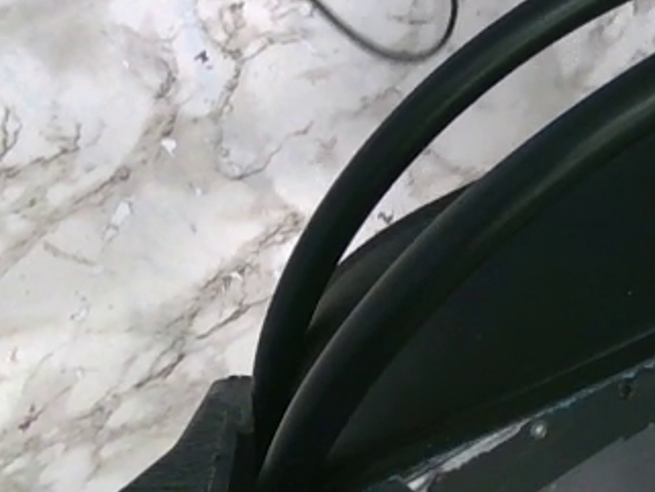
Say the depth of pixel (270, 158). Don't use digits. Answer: seventeen inches
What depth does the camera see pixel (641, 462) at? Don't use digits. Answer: twenty-three inches
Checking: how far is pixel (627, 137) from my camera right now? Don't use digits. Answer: three inches
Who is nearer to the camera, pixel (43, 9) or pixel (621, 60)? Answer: pixel (43, 9)
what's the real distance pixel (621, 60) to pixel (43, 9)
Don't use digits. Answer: fourteen inches
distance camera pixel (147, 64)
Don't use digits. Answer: sixteen inches
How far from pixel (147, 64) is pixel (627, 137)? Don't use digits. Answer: fourteen inches
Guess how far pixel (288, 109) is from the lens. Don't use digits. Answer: seventeen inches
